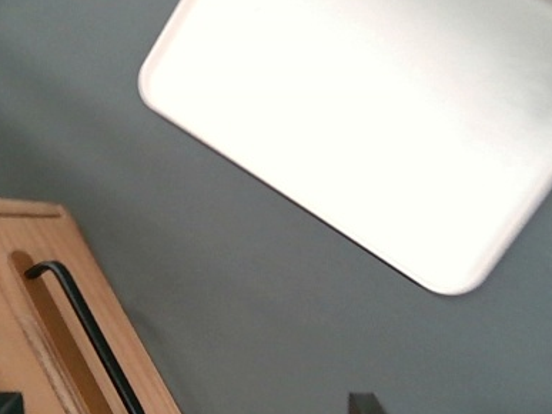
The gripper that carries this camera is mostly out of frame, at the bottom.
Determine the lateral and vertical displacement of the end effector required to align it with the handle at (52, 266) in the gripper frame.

129 millimeters to the left / 30 millimeters down

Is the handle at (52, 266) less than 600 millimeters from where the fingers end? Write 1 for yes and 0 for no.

1

